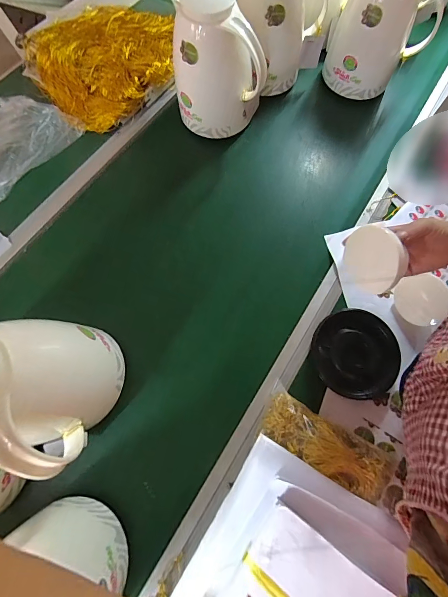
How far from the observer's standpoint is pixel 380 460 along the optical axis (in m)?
0.466

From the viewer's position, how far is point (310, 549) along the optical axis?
0.388 m

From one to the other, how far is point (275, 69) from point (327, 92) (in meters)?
0.161

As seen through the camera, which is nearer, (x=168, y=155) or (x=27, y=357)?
(x=27, y=357)

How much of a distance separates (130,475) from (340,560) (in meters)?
0.311

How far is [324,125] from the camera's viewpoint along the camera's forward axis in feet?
2.211

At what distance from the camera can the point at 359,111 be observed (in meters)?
0.677

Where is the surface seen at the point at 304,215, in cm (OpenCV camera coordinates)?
(17.0, -17.9, 63.0)

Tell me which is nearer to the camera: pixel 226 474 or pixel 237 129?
pixel 226 474

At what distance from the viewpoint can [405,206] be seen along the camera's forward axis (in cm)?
60.3

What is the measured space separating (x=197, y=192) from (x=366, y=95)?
0.470 m

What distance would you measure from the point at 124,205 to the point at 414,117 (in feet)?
2.318

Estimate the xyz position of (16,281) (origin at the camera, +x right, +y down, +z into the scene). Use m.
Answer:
(-0.360, -0.042, 0.599)

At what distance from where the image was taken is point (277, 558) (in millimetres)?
395

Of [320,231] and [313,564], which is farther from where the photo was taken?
[320,231]

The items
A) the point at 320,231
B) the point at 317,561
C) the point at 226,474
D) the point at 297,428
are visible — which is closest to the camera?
the point at 317,561

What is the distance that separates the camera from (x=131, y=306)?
2.083 feet

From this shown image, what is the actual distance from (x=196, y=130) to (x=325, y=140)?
0.293 metres

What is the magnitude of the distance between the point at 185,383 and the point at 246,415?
0.429 feet

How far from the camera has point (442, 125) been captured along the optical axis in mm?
615

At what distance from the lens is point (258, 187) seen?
65.6 cm

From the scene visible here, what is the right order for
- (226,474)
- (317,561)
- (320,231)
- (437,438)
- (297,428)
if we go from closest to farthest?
(437,438) < (317,561) < (297,428) < (226,474) < (320,231)

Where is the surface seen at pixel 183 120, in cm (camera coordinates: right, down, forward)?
(-8.7, -39.9, 65.8)
